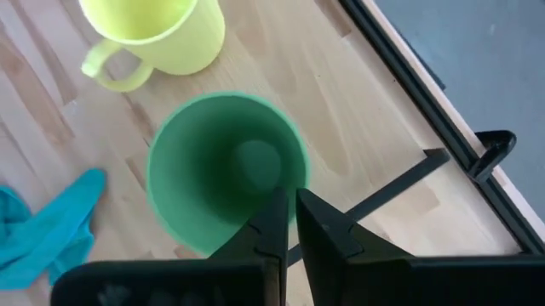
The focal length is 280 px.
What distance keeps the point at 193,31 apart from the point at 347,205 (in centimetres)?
19.5

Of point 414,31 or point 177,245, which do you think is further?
point 414,31

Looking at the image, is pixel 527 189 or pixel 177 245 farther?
pixel 527 189

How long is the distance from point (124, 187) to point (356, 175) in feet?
1.150

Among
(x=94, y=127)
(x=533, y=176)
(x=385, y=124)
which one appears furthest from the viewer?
(x=533, y=176)

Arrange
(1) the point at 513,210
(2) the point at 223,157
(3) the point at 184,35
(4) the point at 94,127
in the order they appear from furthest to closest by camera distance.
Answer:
(4) the point at 94,127
(1) the point at 513,210
(2) the point at 223,157
(3) the point at 184,35

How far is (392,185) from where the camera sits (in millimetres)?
221

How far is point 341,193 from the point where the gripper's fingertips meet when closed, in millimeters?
159

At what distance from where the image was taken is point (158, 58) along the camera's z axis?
0.211 metres

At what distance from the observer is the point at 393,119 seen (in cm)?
25.5

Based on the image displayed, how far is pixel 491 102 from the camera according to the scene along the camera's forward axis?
1120 millimetres

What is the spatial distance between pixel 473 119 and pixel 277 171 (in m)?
1.220

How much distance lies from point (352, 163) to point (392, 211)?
186 mm

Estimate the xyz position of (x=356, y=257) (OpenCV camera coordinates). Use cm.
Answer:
(1.8, 2.3, 6.0)

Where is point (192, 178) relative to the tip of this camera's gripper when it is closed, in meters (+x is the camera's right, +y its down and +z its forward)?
(-0.062, -0.003, 0.072)

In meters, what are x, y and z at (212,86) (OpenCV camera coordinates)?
(-0.057, -0.066, 0.271)

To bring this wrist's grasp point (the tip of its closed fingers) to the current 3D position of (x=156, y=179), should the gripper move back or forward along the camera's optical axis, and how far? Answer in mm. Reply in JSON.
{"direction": "forward", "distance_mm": 40}

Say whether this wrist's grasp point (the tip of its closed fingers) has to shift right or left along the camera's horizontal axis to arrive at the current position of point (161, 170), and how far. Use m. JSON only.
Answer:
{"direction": "left", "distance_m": 0.071}

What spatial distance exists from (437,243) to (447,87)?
0.966 metres

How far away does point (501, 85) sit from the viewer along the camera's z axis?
1.119 m

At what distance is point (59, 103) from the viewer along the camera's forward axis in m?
0.437

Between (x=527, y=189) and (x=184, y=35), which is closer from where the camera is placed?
(x=184, y=35)

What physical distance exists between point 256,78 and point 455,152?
30.3 cm

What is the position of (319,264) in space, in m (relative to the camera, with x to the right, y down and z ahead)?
(0.014, 0.032, 0.079)

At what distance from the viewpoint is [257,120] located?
0.598 ft

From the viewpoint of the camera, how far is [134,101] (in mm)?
430

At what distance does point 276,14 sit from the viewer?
0.880ft
